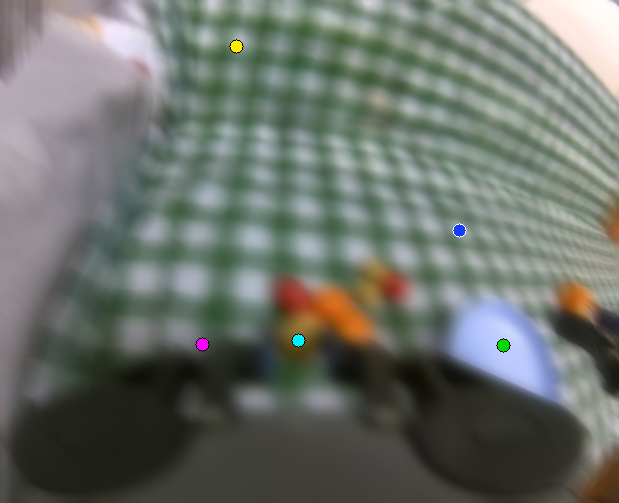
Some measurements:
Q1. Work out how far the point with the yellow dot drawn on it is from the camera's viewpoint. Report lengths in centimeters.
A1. 36.7

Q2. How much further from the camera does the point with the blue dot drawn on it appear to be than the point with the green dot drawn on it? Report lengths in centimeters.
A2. 11.8

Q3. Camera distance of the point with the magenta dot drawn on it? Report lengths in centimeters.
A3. 22.9

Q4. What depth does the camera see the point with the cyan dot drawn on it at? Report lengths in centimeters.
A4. 13.4

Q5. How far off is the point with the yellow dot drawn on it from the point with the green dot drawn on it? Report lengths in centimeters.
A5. 56.1

